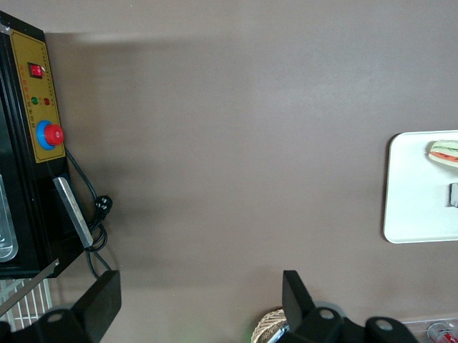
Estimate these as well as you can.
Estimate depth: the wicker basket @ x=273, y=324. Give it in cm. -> About 64.0 cm.
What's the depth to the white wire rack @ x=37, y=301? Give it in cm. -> About 64.1 cm.
